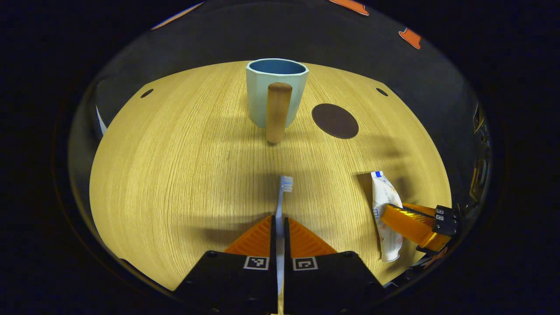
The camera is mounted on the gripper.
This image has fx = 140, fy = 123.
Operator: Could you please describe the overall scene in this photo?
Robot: A wide-angle view looks across a light wood-grain tabletop with a dark brown circle on it and a pale blue, cup-like container with a wooden handle. At the front, a pair of black and orange gripper fingers holds a toothbrush. On the right, another orange and black gripper is at a crumpled white tube.
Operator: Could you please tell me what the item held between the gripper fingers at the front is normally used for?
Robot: Brushing teeth
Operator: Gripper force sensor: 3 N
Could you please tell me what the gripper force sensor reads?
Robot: 3 N
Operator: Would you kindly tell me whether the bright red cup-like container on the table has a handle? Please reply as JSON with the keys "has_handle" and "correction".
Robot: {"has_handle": true, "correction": "The container is pale blue, not bright red."}
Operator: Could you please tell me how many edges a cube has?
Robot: 12 edges
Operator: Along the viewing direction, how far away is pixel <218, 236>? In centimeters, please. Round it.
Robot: 14 centimetres
